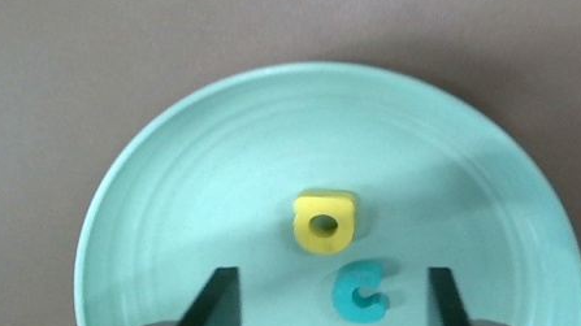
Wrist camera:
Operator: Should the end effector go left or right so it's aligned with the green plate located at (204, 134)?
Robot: Pretty sure it's left.
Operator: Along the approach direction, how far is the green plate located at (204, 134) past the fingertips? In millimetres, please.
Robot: Around 36 millimetres to go.
